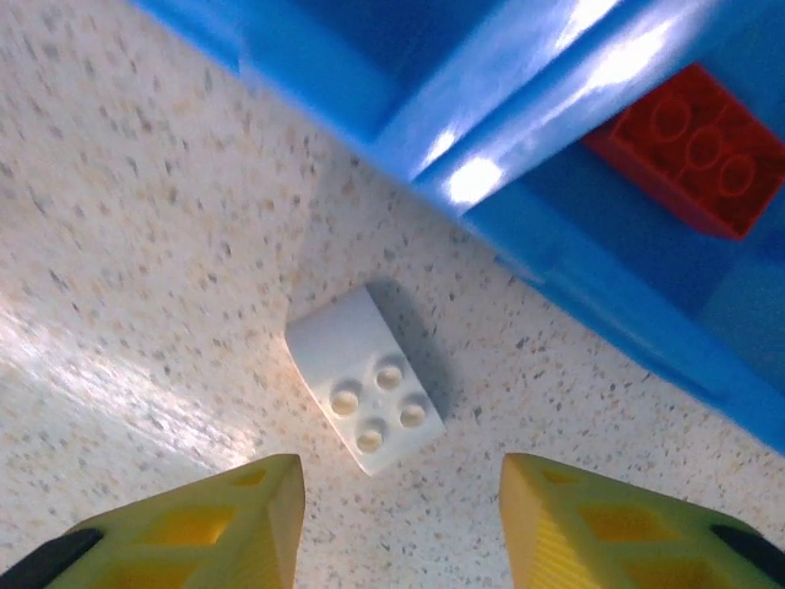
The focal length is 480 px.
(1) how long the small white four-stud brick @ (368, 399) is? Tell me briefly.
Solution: The physical length of the small white four-stud brick @ (368, 399) comes to roughly 5.8 cm.
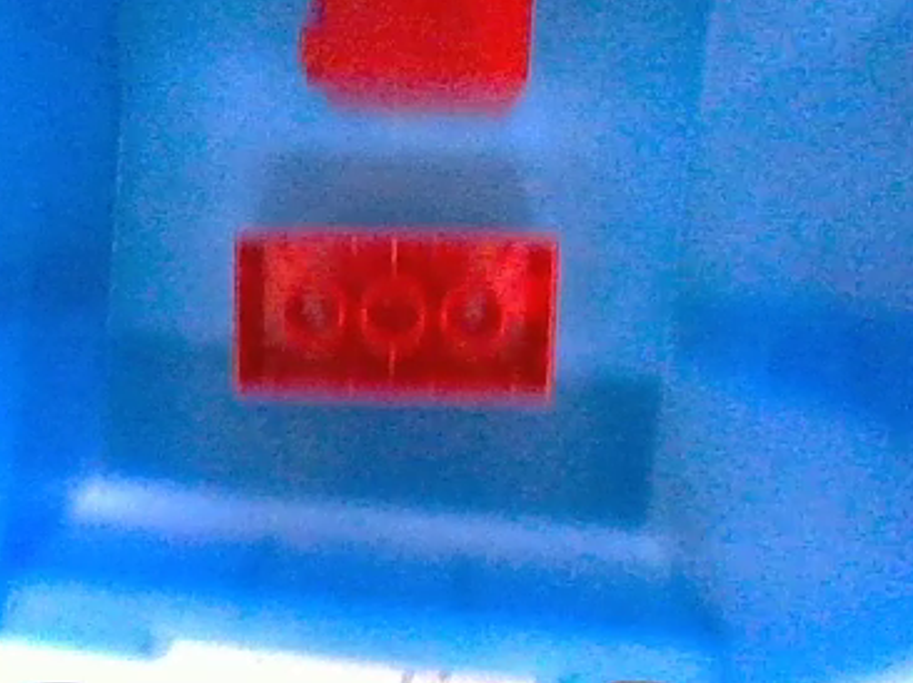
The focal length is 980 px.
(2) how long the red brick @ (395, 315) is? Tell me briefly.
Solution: The physical length of the red brick @ (395, 315) comes to roughly 6.4 cm.
